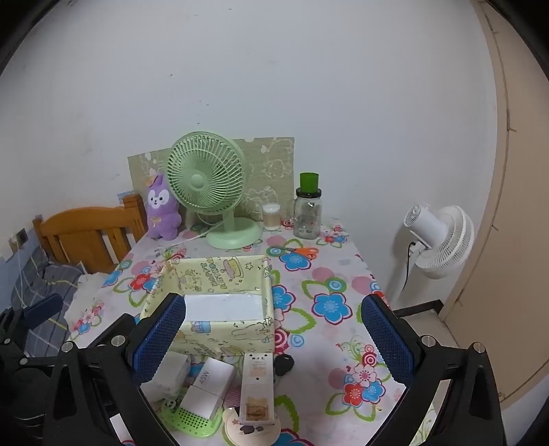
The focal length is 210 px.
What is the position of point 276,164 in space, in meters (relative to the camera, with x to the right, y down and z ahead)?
(0.012, -0.228, 0.655)

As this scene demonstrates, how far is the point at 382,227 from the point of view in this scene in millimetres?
775

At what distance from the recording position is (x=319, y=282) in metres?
0.45

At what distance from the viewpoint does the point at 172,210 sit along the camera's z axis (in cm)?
62.9

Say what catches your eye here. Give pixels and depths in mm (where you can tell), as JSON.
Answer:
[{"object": "green perforated mat", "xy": [186, 420]}, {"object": "long white remote", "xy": [257, 387], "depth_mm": 232}, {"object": "white fan", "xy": [439, 239], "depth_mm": 567}]

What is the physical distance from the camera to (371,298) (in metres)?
0.10

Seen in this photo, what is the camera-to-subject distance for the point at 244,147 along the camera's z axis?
624 mm

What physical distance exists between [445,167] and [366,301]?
3.061 ft

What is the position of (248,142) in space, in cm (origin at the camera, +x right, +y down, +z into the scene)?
(-7.5, -29.0, 61.8)

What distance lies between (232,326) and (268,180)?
0.52 m

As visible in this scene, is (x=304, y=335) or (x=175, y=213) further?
(x=175, y=213)

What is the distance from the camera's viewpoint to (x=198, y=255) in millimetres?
566

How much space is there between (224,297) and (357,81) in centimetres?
73.4

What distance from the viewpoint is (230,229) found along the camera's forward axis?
2.066 feet

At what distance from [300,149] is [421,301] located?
1199 millimetres

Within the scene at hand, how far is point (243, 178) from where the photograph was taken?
0.47m

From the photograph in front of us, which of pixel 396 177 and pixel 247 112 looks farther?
pixel 396 177

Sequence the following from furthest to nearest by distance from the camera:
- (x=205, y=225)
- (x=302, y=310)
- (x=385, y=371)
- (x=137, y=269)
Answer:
1. (x=205, y=225)
2. (x=137, y=269)
3. (x=302, y=310)
4. (x=385, y=371)
